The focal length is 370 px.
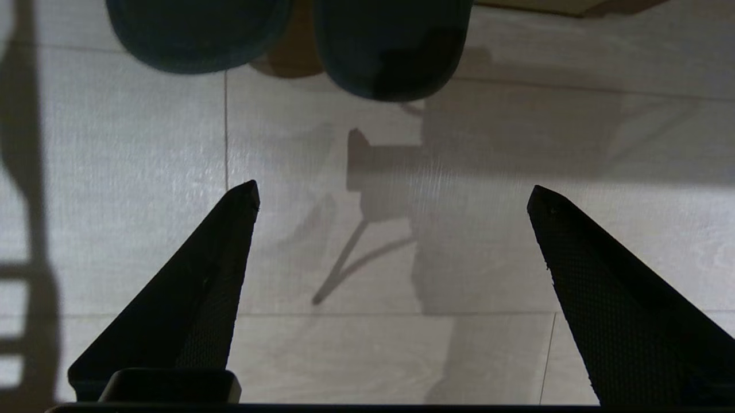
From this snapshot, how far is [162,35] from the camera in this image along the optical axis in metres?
0.145

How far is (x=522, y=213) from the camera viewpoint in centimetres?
28.7

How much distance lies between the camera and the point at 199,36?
14.9cm

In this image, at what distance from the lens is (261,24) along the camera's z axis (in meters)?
0.152

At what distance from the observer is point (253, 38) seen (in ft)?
0.500

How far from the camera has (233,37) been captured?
0.151m

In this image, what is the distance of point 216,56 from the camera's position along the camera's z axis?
152 mm
